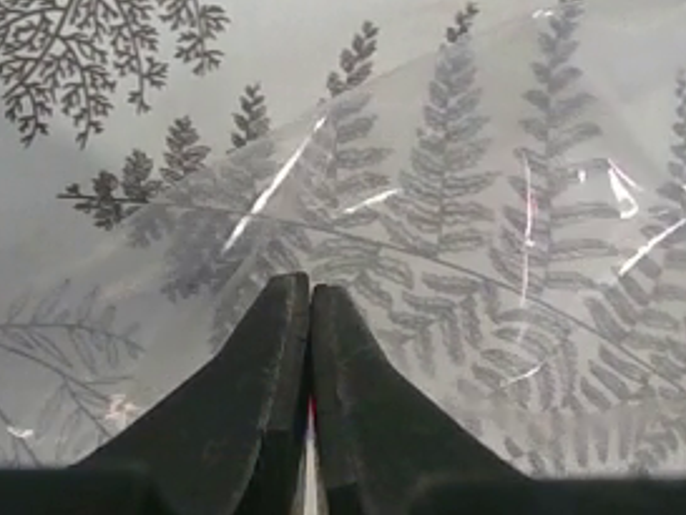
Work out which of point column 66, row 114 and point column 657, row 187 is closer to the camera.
Of point column 66, row 114 and point column 657, row 187, the shallower in depth is point column 66, row 114.
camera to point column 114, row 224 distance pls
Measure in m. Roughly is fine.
In this image, the depth of point column 114, row 224 is roughly 0.15 meters.
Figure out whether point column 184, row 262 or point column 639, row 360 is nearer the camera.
Comparing point column 639, row 360 and point column 184, row 262, the smaller distance from the camera belongs to point column 184, row 262.
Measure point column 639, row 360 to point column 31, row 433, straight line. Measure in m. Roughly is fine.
Point column 639, row 360 and point column 31, row 433 are 0.12 meters apart.
